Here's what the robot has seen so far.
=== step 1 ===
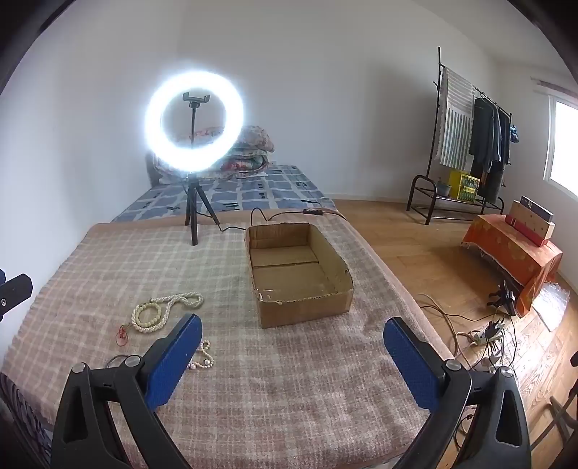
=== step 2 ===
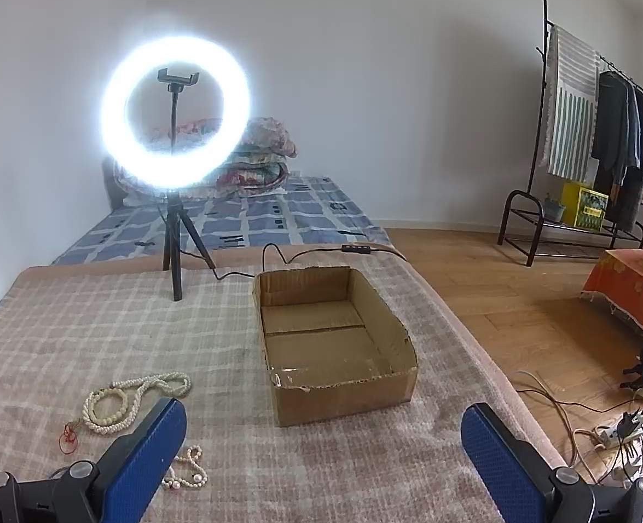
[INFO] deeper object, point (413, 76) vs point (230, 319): Point (413, 76)
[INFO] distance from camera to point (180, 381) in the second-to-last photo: 25 centimetres
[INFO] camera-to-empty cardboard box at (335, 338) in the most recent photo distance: 48 centimetres
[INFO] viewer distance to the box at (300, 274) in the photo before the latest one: 48 centimetres
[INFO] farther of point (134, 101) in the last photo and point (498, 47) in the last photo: Point (498, 47) in the last photo
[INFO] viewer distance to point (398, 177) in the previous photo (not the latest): 196 centimetres
